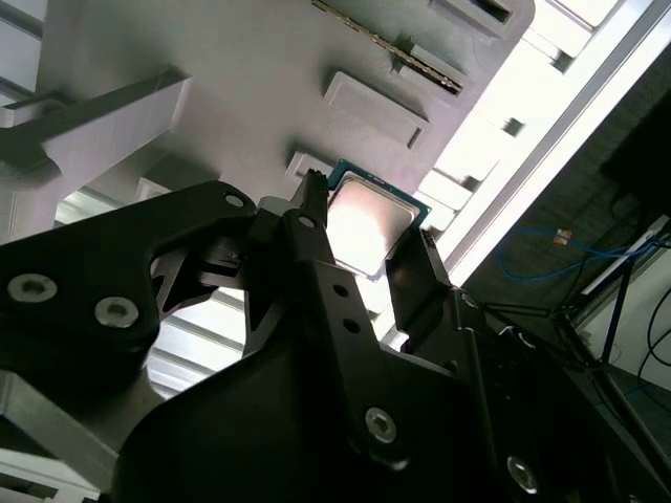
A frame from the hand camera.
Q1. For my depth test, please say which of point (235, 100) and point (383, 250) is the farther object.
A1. point (235, 100)

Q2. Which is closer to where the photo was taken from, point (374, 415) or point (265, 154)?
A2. point (374, 415)

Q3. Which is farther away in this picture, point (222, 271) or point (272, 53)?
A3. point (272, 53)

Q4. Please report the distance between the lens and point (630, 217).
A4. approx. 1173 mm

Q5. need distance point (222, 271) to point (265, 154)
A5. approx. 149 mm

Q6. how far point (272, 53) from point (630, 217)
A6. approx. 1300 mm

